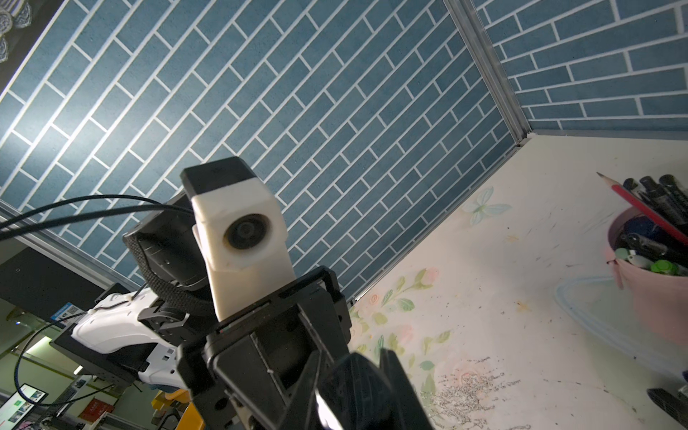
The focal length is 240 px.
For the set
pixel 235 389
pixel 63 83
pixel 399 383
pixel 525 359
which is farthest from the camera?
pixel 63 83

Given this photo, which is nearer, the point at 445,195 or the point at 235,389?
the point at 235,389

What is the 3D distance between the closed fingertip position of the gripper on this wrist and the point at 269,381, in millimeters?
48

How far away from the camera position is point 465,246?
0.528m

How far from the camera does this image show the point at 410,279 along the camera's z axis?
0.581 meters

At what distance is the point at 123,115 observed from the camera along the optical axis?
1.643 feet

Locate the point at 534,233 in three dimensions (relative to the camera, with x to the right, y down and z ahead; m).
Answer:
(0.342, 0.019, 0.441)

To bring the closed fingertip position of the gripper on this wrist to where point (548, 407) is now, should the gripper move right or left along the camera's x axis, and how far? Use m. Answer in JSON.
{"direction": "right", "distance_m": 0.239}

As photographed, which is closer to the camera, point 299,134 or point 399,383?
point 399,383

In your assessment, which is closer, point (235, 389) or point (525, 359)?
point (235, 389)

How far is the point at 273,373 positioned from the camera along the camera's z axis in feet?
0.390

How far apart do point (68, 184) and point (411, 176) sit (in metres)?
0.798

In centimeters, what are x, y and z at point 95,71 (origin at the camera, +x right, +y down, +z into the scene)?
(-48.9, -27.4, 47.0)

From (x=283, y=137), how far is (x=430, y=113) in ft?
1.216

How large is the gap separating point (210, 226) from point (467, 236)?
21.72 inches

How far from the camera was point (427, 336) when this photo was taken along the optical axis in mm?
454

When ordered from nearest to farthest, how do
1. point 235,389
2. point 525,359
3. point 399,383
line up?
point 399,383 < point 235,389 < point 525,359

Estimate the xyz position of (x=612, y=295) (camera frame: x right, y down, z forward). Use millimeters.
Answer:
(343, 88, 311)

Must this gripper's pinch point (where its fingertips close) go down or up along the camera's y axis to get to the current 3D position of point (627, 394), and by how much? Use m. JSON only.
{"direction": "down", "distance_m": 0.118}

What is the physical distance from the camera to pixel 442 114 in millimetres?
617

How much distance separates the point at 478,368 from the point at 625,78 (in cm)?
50.9

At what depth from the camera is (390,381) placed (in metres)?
0.073

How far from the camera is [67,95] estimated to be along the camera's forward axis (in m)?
0.476

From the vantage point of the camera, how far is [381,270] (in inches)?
29.22

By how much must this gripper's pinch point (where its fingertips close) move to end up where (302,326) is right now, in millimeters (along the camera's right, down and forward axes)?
(-26, 5, 43)

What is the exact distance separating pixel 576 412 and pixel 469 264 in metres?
0.252

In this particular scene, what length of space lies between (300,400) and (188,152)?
0.619 m
